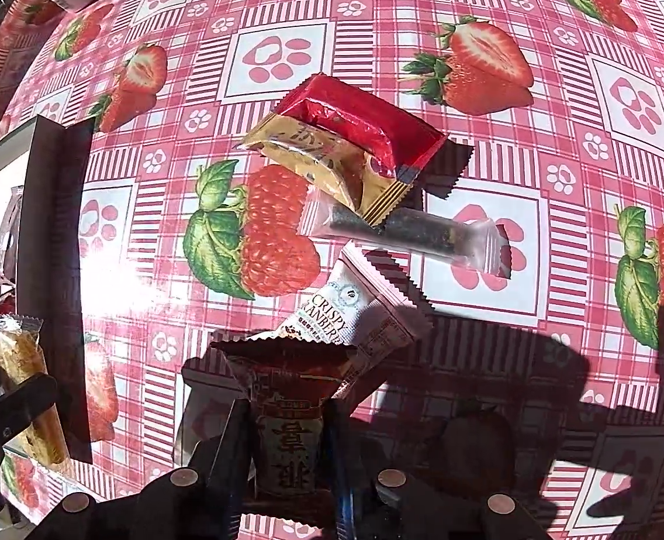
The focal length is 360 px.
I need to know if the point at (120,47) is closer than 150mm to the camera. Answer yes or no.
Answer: no
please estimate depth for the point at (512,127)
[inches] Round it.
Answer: 7
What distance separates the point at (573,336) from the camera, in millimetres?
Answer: 159
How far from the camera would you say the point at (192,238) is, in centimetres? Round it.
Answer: 20
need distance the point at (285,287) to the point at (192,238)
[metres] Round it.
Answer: 0.07
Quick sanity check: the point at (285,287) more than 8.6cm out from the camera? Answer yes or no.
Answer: yes
